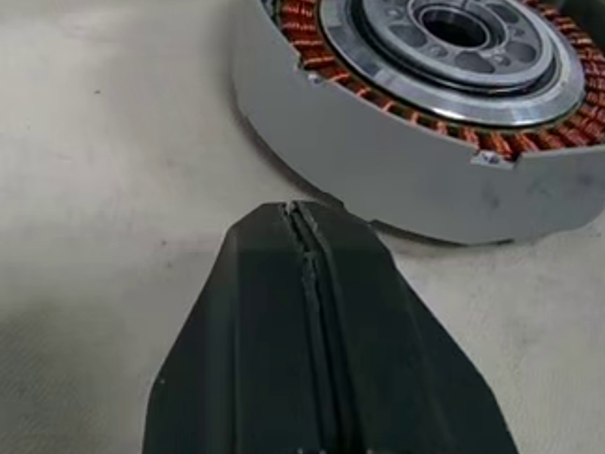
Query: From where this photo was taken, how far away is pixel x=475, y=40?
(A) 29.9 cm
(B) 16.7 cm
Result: B
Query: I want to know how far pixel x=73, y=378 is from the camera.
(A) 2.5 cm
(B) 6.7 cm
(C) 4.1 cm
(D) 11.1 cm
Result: D
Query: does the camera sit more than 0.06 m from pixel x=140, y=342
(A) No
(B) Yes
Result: B
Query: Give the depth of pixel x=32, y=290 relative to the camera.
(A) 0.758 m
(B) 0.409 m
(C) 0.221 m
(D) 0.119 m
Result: D
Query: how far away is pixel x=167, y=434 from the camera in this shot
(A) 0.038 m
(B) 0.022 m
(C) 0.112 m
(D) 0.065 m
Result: D
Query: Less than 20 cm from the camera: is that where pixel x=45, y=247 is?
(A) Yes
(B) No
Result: A
